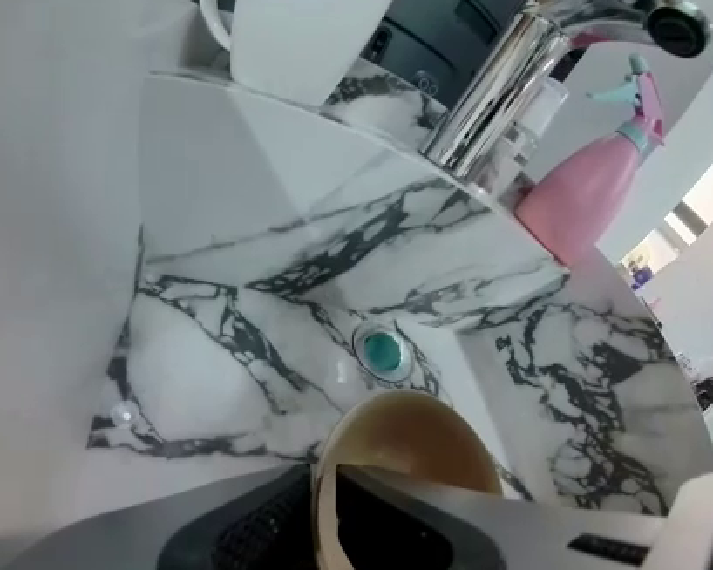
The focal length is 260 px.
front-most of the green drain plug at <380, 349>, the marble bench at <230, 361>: The marble bench
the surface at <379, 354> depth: 0.22 m
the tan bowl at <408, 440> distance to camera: 0.13 m
